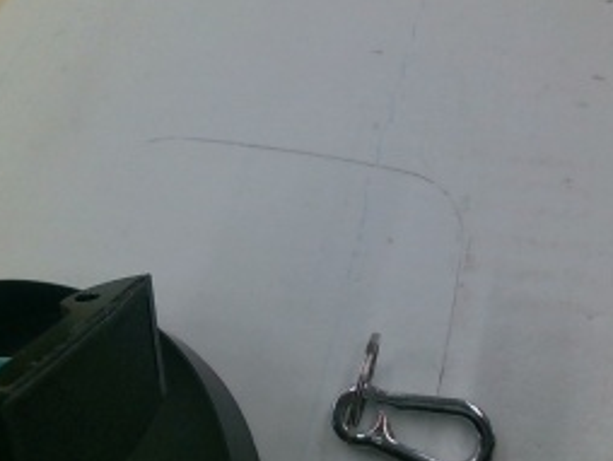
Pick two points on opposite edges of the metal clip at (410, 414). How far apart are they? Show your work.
Actual span: about 4.4 cm
Edges: (356, 384), (489, 458)
Span in the image = sqrt((489 - 356)^2 + (458 - 384)^2) = 152 px
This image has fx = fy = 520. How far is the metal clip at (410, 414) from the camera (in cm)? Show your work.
Distance = focal length * actual span / span in the image = 520 * 4.4 / 152 = 15.1 cm
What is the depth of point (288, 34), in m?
0.226
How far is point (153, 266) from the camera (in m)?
0.188
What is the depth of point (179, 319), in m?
0.179
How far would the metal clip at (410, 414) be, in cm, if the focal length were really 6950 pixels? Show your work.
Distance = focal length * actual span / span in the image = 6950 * 4.4 / 152 = 201.2 cm
